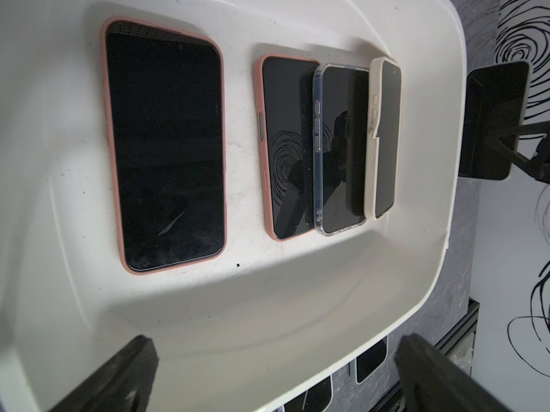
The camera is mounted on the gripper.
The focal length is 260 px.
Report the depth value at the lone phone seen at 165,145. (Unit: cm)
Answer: Its depth is about 17.4 cm.
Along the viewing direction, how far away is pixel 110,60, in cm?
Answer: I'd estimate 14.8 cm.
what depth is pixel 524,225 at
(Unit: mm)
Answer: Estimated at 542 mm.
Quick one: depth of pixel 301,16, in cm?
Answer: About 21.7 cm.
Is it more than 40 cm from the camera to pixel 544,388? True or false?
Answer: True
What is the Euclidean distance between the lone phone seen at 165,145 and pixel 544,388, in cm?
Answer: Around 86.1 cm, point to point.
